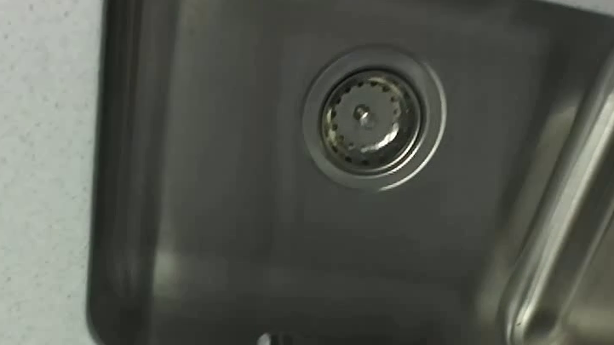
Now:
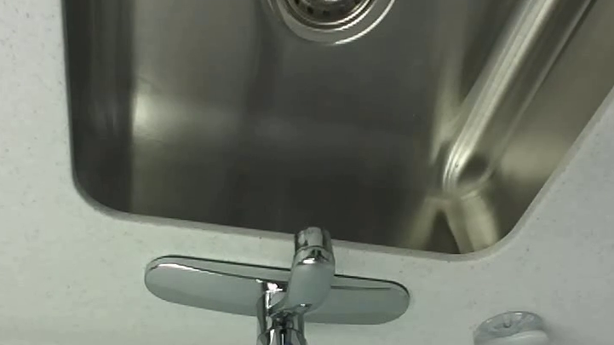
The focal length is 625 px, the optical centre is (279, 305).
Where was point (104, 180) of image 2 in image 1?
[120, 335]
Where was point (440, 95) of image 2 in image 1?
[493, 245]
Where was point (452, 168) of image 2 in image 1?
[516, 324]
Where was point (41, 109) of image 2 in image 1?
[58, 223]
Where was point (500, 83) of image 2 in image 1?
[560, 226]
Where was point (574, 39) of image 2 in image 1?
out of view
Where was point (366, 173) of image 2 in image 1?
[417, 335]
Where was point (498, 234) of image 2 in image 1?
out of view
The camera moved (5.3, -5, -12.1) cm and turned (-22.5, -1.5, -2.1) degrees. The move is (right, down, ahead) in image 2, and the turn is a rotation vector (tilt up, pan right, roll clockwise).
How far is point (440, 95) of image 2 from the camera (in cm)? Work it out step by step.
Same point in image 1: (493, 245)
Lens distortion: small
With the camera's turn undone = (493, 245) rotated by (22.5, 1.5, 2.1) degrees = (547, -19)
Shift in y = -19 - 95 = -114 px
Pixels from centre = -19 - 305 = -324 px
Depth = (focal length * move down - pixels from centre * move ahead) / shift = (625 * (-5) - (-324) * (-12.1)) / (-114) = (-3125 - 3920.4) / (-114) = -7045.4 / (-114) = 61.8 cm
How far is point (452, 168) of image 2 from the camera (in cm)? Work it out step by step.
Same point in image 1: (516, 324)
Lens distortion: small
With the camera's turn undone = (516, 324) rotated by (22.5, 1.5, 2.1) degrees = (555, 77)
Shift in x = 555 - 452 = 103 px
Pixels from centre = 555 - 279 = 276 px
Depth = (focal length * move right - pixels from centre * move ahead) / shift = (625 * 5.3 - 276 * (-12.1)) / 103 = (3312.5 - (-3339.6)) / 103 = 6652.1 / 103 = 64.6 cm
